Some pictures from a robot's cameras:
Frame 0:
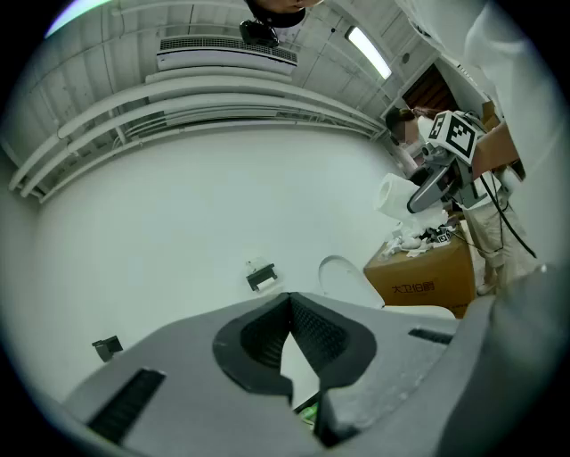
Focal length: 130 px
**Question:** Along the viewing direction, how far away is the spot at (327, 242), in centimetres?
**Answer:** Approximately 107 cm.

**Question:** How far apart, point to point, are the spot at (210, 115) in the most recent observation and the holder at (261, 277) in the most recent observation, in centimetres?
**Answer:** Approximately 160 cm.

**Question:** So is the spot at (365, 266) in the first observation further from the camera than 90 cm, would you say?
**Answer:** Yes.

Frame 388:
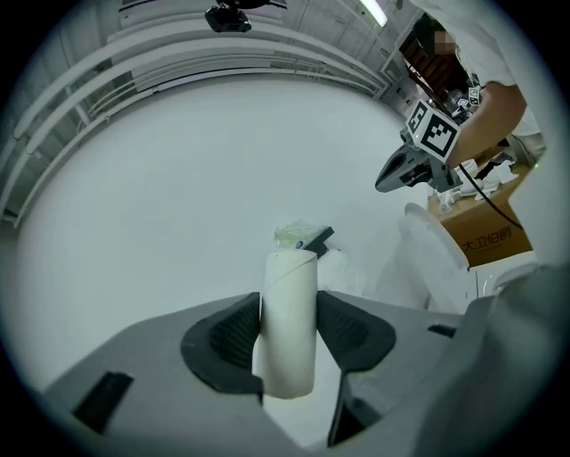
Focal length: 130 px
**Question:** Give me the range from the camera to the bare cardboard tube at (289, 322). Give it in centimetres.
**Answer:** Approximately 10 cm.

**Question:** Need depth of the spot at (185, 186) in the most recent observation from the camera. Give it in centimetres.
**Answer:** Approximately 40 cm.

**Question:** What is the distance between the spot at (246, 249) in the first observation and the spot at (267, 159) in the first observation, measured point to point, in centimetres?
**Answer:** Approximately 85 cm.

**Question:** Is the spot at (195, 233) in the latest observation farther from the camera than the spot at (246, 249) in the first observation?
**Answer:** No.

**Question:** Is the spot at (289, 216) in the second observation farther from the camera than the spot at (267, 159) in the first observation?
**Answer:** No.

